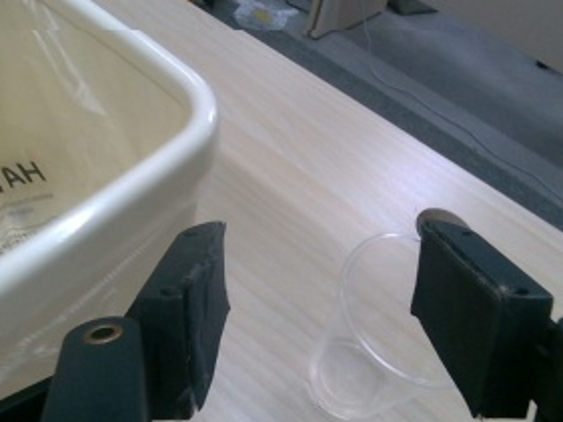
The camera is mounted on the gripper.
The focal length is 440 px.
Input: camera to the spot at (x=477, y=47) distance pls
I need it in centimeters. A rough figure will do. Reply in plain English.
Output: The depth is 193 cm.
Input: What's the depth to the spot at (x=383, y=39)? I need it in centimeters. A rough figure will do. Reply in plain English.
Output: The depth is 179 cm.
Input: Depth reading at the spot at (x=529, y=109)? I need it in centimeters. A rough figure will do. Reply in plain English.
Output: 171 cm, roughly.
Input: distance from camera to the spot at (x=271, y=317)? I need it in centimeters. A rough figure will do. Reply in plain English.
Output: It's roughly 26 cm from the lens.
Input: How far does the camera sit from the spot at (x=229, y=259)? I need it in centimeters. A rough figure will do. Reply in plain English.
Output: Estimated at 28 cm.
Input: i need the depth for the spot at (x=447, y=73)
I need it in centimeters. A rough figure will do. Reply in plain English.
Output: Close to 174 cm.
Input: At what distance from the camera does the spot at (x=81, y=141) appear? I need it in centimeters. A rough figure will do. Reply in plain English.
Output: I'd estimate 23 cm.
